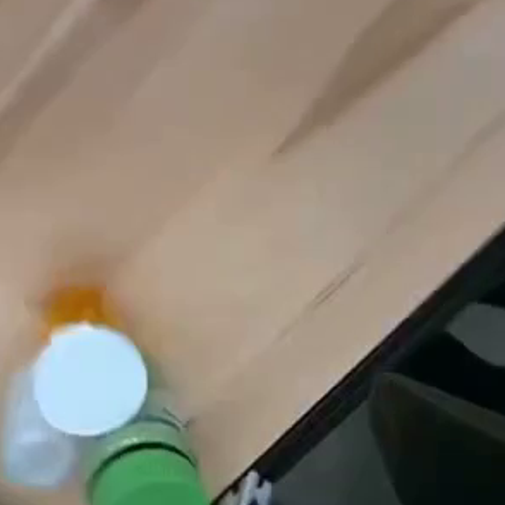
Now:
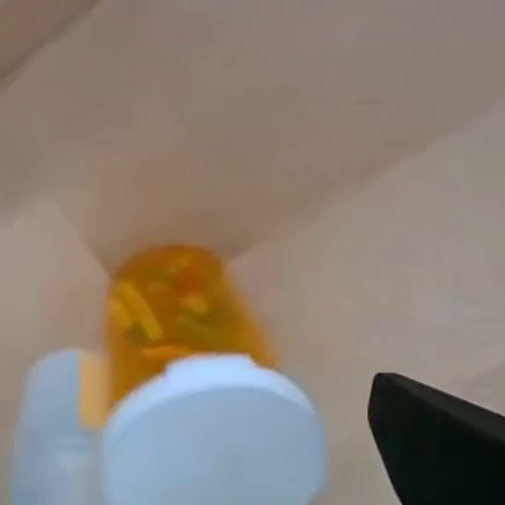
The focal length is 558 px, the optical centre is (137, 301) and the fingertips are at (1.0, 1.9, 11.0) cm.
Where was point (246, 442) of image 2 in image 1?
[101, 368]
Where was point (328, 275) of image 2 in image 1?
[168, 280]
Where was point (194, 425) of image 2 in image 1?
[72, 363]
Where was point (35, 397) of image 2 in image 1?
[13, 390]
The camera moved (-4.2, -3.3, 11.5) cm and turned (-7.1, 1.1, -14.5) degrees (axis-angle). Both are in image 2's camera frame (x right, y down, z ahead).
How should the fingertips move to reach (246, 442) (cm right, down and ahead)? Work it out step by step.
Same point in image 1: (101, 368)
Lens distortion: small
Corrected for the turn = (101, 368) rotated by (7.1, -1.1, 14.5) degrees = (84, 287)
Shift in x = 84 - 246 = -162 px
Pixels from centre = 84 - 137 = -53 px
Depth = (focal length × move right - pixels from centre × move ahead) / shift = (558 × (-4.2) - (-53) × 11.5) / (-162) = (-2343.6 - (-609.5)) / (-162) = -1734.1 / (-162) = 10.7 cm
Right of the camera = (x - centre x) × depth / focal length = (246 - 137) × 10.7 / 558 = 2.1 cm
Down from the camera = (y - centre y) × depth / focal length = (442 - 301) × 10.7 / 558 = 2.7 cm
From the fingertips = (right, down, depth) - fingertips = (2.1, 2.7, 10.7) - (1.0, 1.9, 11.0) = (1.1, 0.8, -0.3) cm
Between the fingers? yes
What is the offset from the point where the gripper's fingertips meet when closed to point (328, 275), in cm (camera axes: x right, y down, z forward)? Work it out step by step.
Same point in image 1: (168, 280)
Lens distortion: small
Corrected for the turn = (168, 280) rotated by (7.1, -1.1, 14.5) degrees = (171, 218)
Shift in x = 171 - 328 = -157 px
Pixels from centre = 171 - 137 = 34 px
Depth = (focal length × move right - pixels from centre × move ahead) / shift = (558 × (-4.2) - 34 × 11.5) / (-157) = (-2343.6 - 391) / (-157) = -2734.6 / (-157) = 17.4 cm
Right of the camera = (x - centre x) × depth / focal length = (328 - 137) × 17.4 / 558 = 6.0 cm
Down from the camera = (y - centre y) × depth / focal length = (275 - 301) × 17.4 / 558 = -0.8 cm
From the fingertips = (right, down, depth) - fingertips = (6.0, -0.8, 17.4) - (1.0, 1.9, 11.0) = (5.0, -2.7, 6.4) cm
Between the fingers? no
